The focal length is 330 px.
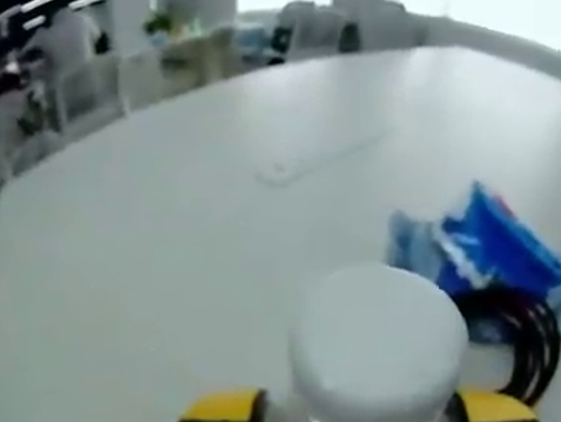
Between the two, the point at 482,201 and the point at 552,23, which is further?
the point at 552,23

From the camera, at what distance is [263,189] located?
1.371 feet

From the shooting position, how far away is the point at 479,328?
20.9cm

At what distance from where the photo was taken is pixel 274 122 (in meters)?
0.603

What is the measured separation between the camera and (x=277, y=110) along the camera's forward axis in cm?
66.2

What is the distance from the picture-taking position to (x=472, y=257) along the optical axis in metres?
0.250

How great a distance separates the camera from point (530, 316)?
18.2 centimetres

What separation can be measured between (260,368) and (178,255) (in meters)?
0.159

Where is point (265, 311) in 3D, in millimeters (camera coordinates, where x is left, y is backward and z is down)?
(15, -265, 82)

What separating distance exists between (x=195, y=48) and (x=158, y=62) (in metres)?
0.576

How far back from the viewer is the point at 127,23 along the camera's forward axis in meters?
4.300

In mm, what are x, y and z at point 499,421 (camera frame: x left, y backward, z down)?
(-59, -62, 58)

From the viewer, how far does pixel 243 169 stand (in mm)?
466

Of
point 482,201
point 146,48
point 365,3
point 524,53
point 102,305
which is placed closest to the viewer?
point 482,201

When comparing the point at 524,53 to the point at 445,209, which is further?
the point at 524,53

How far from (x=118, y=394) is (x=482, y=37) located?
2.789 metres

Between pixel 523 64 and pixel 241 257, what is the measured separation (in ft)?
8.325
